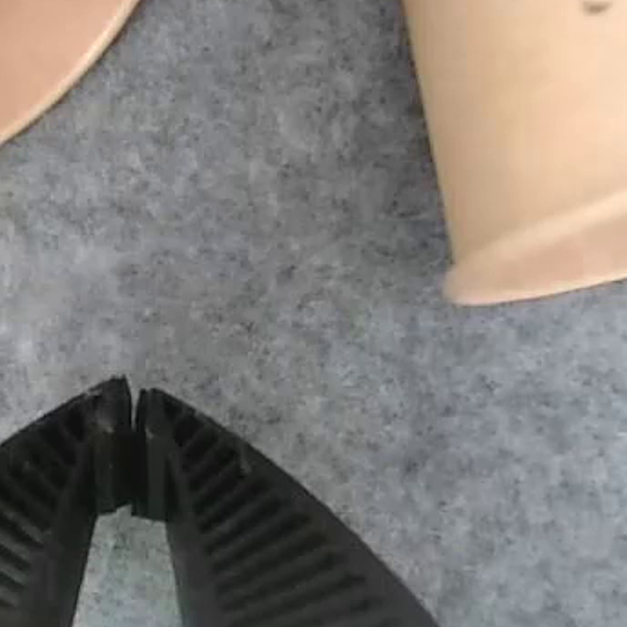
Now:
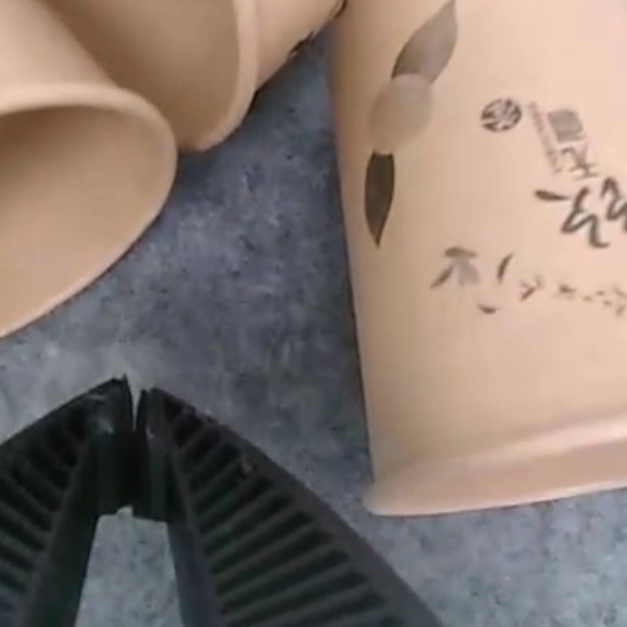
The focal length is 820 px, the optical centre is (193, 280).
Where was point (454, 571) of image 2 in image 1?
[560, 361]
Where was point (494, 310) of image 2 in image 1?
[606, 7]
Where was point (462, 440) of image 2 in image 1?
[568, 191]
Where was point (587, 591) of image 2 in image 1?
out of view
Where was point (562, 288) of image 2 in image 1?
out of view
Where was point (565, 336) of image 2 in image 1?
out of view
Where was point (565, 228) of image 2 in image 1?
out of view
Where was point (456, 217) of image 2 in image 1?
out of view
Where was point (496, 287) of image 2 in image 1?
out of view
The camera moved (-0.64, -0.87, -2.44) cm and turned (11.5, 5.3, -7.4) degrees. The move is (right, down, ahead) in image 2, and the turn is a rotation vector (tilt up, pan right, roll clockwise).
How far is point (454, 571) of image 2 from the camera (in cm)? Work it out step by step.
Same point in image 1: (560, 361)
Lens distortion: small
With the camera's turn undone = (560, 361) rotated by (-11.5, -5.3, 7.4) degrees = (463, 570)
Parallax in x = 463 - 454 = 9 px, too small to triangulate
Depth by eye ≈ 15.6 cm
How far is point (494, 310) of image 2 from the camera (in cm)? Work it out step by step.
Same point in image 1: (606, 7)
Lens distortion: small
With the camera's turn undone = (606, 7) rotated by (-11.5, -5.3, 7.4) degrees = (520, 233)
Parallax in y = 233 - 310 = -77 px
Pixels from centre = 233 - 280 = -47 px
Depth = (focal length * move down - pixels from centre * move ahead) / parallax = (820 * (-0.87) - (-47) * (-2.44)) / (-77) = (-713.4 - 114.68) / (-77) = -828.08 / (-77) = 10.8 cm
